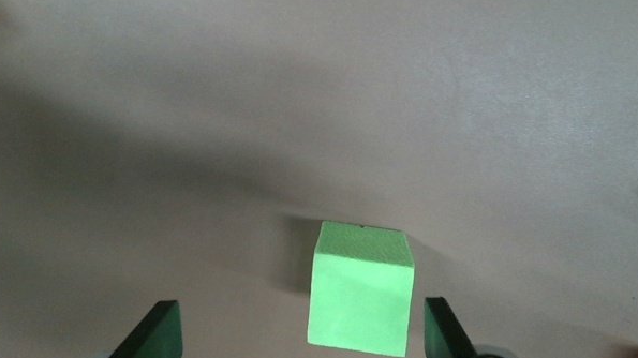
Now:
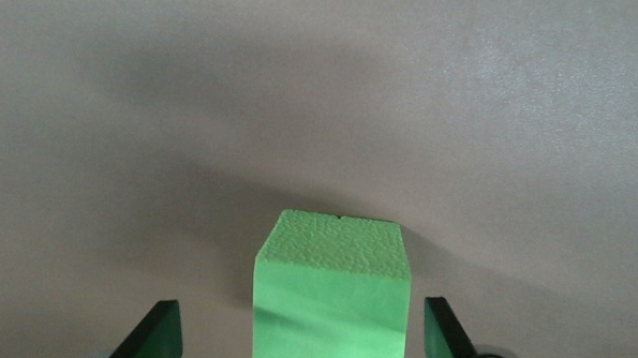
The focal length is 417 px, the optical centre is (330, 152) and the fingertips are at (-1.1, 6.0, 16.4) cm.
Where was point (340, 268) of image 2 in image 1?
[369, 259]
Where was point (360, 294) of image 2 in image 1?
[382, 275]
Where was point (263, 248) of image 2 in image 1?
[317, 246]
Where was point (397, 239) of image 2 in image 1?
[404, 242]
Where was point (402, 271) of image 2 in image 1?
[408, 262]
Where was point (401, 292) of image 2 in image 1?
[408, 275]
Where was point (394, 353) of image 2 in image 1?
[402, 314]
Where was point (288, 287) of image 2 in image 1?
[336, 271]
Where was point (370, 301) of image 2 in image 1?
[388, 280]
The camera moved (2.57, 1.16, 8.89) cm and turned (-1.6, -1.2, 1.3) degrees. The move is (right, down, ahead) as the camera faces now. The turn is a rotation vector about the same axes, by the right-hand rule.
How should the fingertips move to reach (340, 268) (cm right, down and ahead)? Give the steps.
Same point in image 1: (369, 259)
Lens distortion: small
Without the rotation = (369, 259) rotated by (1.6, 1.2, -1.3) degrees = (380, 246)
Disparity in x = 380 - 340 = 40 px
Pixels from centre = 380 - 330 = 50 px
Depth = (focal length * move right - pixels from centre * move ahead) / disparity = (417 * 2.57 - 50 * 8.89) / 40 = (1071.69 - 444.5) / 40 = 627.19 / 40 = 15.7 cm
Right of the camera = (x - centre x) * depth / focal length = (340 - 330) * 15.7 / 417 = 0.4 cm
Down from the camera = (y - centre y) * depth / focal length = (268 - 152) * 15.7 / 417 = 4.4 cm
Offset = (right, down, depth) - fingertips = (0.4, 4.4, 15.7) - (-1.1, 6.0, 16.4) = (1.5, -1.6, -0.7) cm
Between the fingers? maybe
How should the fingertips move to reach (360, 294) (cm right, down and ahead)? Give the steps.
Same point in image 1: (382, 275)
Lens distortion: small
Without the rotation = (382, 275) rotated by (1.6, 1.2, -1.3) degrees = (393, 261)
Disparity in x = 393 - 360 = 33 px
Pixels from centre = 393 - 330 = 63 px
Depth = (focal length * move right - pixels from centre * move ahead) / disparity = (417 * 2.57 - 63 * 8.89) / 33 = (1071.69 - 560.07) / 33 = 511.62 / 33 = 15.5 cm
Right of the camera = (x - centre x) * depth / focal length = (360 - 330) * 15.5 / 417 = 1.1 cm
Down from the camera = (y - centre y) * depth / focal length = (294 - 152) * 15.5 / 417 = 5.3 cm
Offset = (right, down, depth) - fingertips = (1.1, 5.3, 15.5) - (-1.1, 6.0, 16.4) = (2.2, -0.7, -0.9) cm
Between the fingers? maybe
